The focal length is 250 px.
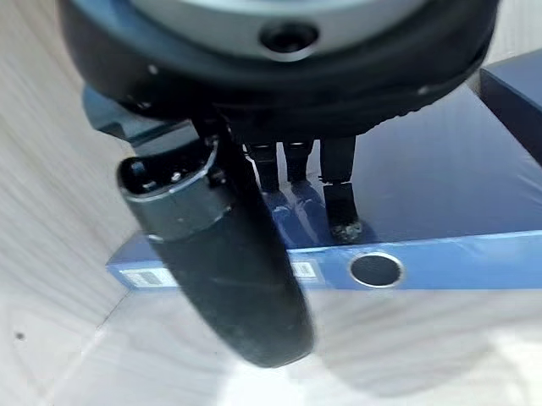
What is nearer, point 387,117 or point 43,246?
point 387,117

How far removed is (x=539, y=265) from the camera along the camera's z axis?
0.11 metres

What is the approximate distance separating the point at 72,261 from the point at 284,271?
0.22 metres

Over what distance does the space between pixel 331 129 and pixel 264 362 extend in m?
0.08

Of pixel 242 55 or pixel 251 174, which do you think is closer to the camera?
pixel 242 55

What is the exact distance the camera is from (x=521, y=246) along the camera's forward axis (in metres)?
0.11

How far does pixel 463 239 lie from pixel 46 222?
0.926 feet

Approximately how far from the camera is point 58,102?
22.6 centimetres

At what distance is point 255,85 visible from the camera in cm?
5.2

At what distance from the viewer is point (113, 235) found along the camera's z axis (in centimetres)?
24.8

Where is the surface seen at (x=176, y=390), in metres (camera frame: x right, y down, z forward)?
(-0.060, 0.115, 0.167)

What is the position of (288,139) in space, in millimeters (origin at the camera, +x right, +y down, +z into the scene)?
(5, -21, 74)

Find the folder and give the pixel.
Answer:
(440, 169)

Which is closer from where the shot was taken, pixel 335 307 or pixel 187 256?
pixel 187 256

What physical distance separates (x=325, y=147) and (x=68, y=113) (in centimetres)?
24.1

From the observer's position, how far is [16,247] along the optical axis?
189 millimetres

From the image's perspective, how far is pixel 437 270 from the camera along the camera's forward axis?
129 mm

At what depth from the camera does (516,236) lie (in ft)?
0.35
